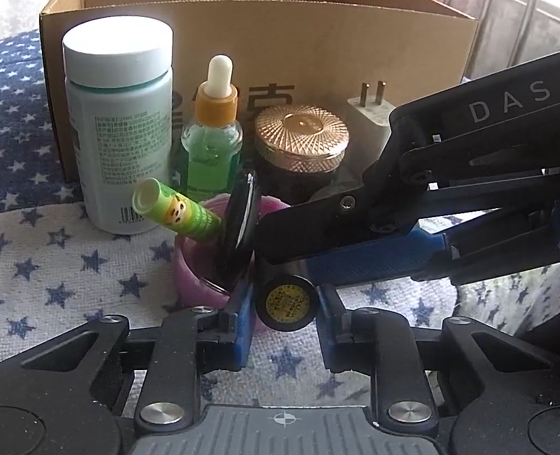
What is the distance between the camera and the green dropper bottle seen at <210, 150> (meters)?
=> 0.189 meters
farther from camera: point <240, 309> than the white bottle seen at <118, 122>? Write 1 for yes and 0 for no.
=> 0
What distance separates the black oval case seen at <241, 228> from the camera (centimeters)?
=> 13.9 centimeters
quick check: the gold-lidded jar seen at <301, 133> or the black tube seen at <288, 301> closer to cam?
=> the black tube
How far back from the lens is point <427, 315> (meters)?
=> 0.186 meters
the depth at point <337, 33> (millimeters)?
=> 249 millimeters
